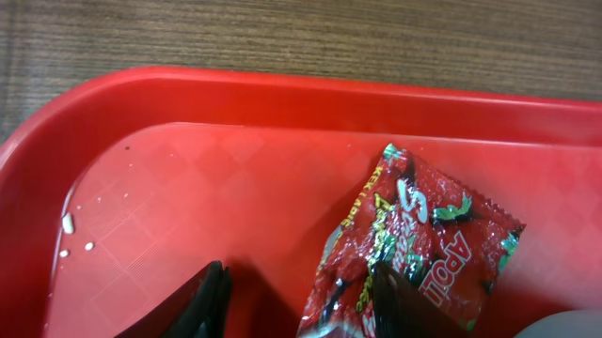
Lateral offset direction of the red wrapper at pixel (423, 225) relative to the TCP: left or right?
right
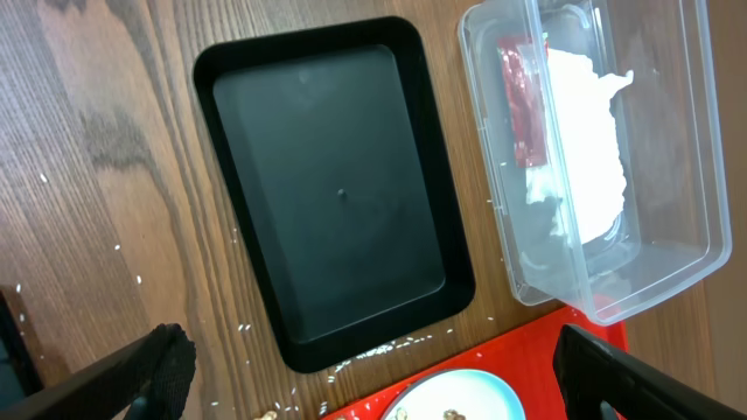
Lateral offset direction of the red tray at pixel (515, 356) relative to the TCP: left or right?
right
